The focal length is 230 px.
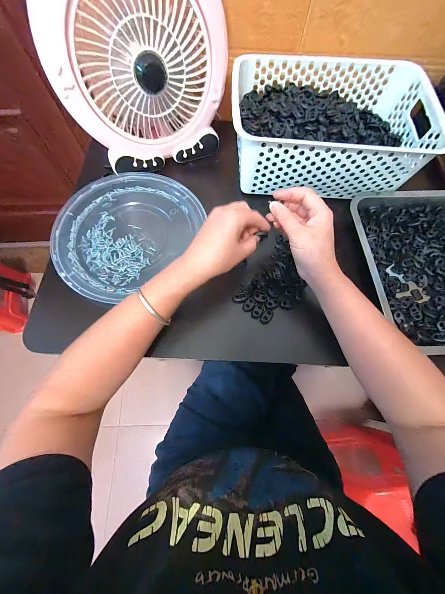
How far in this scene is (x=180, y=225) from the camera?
384mm

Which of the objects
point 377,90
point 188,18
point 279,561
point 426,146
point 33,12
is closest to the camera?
point 279,561

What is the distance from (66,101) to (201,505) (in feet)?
1.693

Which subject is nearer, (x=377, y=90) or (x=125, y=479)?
(x=377, y=90)

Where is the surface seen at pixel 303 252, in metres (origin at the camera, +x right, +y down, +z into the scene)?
(0.100, -0.055, 0.283)

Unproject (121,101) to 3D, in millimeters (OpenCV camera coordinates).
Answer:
(-148, -288, 335)

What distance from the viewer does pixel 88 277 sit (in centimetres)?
34.1

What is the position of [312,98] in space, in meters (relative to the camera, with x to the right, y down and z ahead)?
(0.152, -0.335, 0.385)

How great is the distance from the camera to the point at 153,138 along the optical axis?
0.394 metres

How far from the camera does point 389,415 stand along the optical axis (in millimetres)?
273

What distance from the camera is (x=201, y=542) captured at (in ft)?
0.649

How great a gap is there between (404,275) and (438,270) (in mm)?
53

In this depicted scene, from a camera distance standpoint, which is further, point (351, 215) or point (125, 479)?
point (125, 479)

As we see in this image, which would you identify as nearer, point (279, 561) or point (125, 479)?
point (279, 561)

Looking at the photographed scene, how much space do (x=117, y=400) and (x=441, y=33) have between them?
4.480 ft

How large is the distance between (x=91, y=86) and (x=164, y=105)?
10.0cm

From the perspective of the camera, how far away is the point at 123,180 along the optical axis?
40.5cm

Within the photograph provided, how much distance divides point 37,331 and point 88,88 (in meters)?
0.344

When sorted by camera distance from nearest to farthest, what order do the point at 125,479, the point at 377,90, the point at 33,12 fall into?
the point at 33,12 < the point at 377,90 < the point at 125,479

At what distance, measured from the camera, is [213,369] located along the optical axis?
1.442 feet

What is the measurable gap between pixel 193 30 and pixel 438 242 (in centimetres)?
48.9

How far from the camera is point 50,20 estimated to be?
0.861 feet

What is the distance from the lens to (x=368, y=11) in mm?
388
